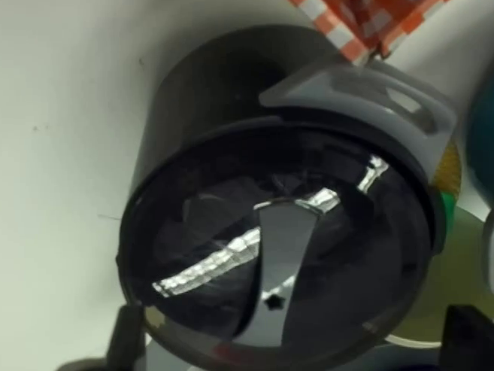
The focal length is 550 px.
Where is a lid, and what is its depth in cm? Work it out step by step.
Location: (277, 243)
Opposite edges: (123, 224), (422, 278)
Size in pixels = √((422 − 123)² + (278 − 224)²) = 304 px
Physical size ≈ 10.7 cm
Distance = focal length × physical size / size in pixels = 550 × 10.7 / 304 = 19.4 cm
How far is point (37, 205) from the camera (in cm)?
29.4
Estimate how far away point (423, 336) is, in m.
0.247
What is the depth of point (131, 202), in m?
0.186
